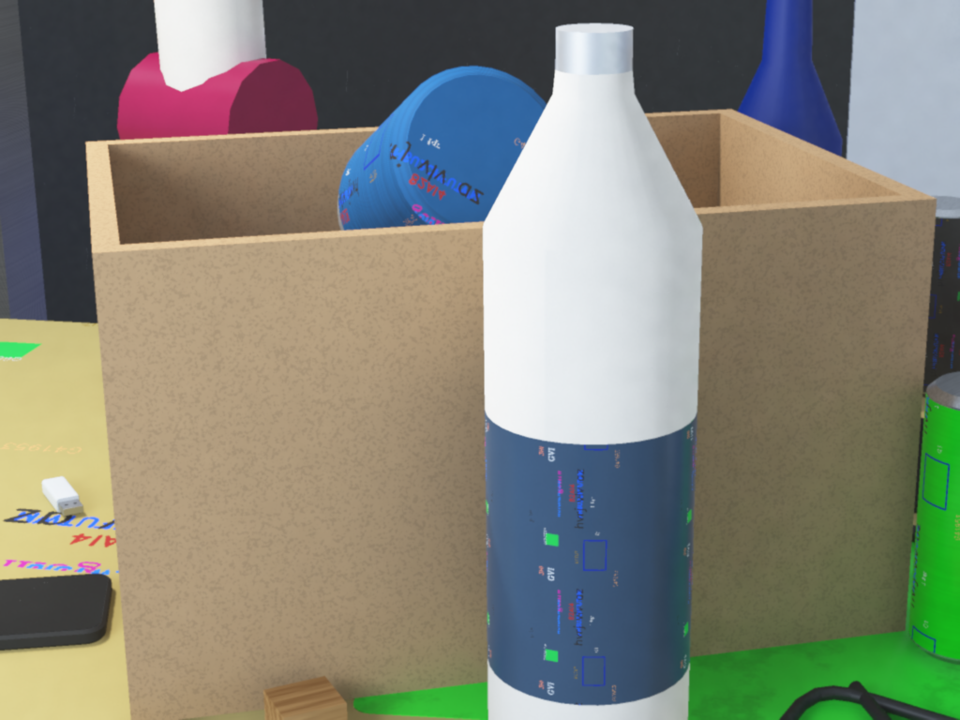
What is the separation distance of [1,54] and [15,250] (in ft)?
0.815

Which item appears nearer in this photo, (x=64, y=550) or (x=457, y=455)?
(x=457, y=455)

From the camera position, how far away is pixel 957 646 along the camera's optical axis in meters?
0.806

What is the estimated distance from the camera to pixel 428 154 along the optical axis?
2.610ft

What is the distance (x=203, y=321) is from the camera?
0.719 metres

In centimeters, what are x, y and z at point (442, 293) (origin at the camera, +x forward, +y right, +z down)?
(73.9, -1.7, -2.9)

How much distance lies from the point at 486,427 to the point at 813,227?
7.30 inches

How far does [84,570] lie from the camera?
92.7cm

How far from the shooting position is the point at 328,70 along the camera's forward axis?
11.568ft

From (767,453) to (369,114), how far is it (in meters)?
2.886

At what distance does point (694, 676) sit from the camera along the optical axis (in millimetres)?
805

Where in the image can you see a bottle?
(591, 405)

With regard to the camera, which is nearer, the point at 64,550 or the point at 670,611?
the point at 670,611

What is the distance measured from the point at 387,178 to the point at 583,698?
265 millimetres

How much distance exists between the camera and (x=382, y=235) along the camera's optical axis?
2.380 ft

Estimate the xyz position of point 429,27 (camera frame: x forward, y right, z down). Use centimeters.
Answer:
(363.0, -10.7, -71.2)

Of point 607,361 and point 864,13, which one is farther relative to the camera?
point 864,13

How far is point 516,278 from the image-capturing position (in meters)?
0.658
